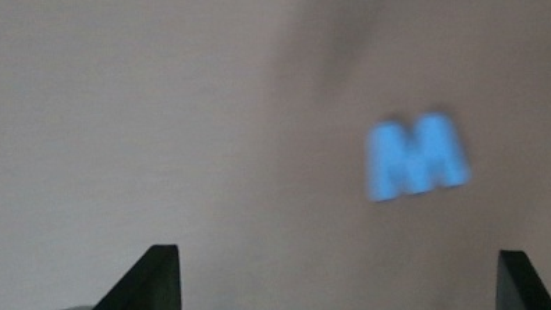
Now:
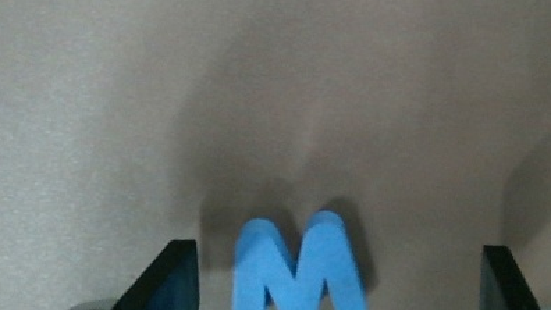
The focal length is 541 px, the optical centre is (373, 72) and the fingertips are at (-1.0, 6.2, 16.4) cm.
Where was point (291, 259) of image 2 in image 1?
[408, 147]
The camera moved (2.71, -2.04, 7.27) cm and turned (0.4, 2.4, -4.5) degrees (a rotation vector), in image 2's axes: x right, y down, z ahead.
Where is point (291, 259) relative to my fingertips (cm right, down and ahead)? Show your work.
In image 1: (408, 147)
Lens distortion: small
With the camera's turn undone = (408, 147) rotated by (-0.4, -2.4, 4.5) degrees = (379, 152)
Disparity in y = 152 - 259 = -107 px
Pixels from centre = 152 - 72 = 80 px
Depth = (focal length · move down - pixels from centre · move ahead) / disparity = (541 · (-2.04) - 80 · 7.27) / (-107) = (-1103.64 - 581.6) / (-107) = -1685.24 / (-107) = 15.7 cm
Right of the camera = (x - centre x) · depth / focal length = (291 - 373) · 15.7 / 541 = -2.4 cm
Down from the camera = (y - centre y) · depth / focal length = (259 - 72) · 15.7 / 541 = 5.4 cm
From the fingertips = (right, down, depth) - fingertips = (-2.4, 5.4, 15.7) - (-1.0, 6.2, 16.4) = (-1.4, -0.8, -0.7) cm
Between the fingers? yes
